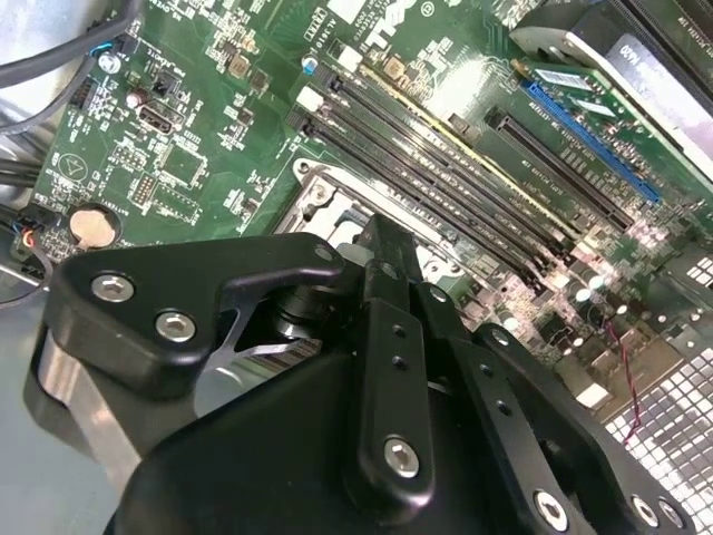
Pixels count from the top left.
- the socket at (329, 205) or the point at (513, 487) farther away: the socket at (329, 205)
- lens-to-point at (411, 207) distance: 0.216 meters
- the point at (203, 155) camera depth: 0.200 meters
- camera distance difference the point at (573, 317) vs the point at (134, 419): 0.191 meters
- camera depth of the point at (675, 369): 0.229 meters
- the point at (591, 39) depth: 0.122 meters
